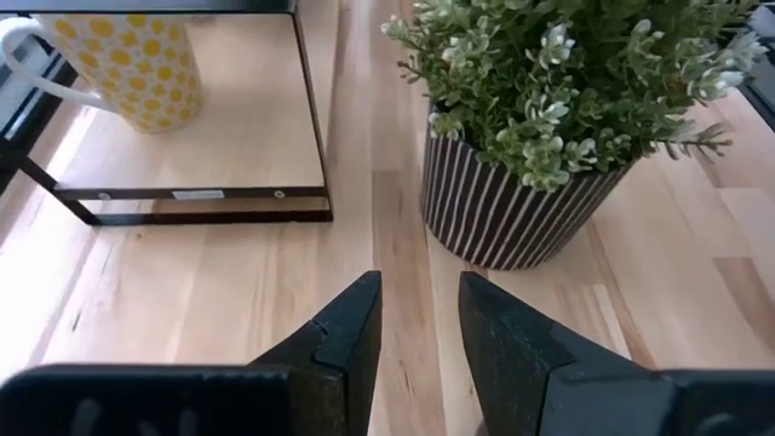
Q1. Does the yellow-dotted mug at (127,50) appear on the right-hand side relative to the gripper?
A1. Nope

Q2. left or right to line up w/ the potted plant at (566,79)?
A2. Right

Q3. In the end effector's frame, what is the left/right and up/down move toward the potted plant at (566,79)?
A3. Right 6.7 centimeters; up 5.6 centimeters

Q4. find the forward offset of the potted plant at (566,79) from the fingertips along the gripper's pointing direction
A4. 8.5 centimeters

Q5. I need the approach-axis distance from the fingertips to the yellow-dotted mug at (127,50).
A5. 18.4 centimeters

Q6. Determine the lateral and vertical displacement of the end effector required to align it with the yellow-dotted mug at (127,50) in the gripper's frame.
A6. Left 18.5 centimeters; up 7.4 centimeters

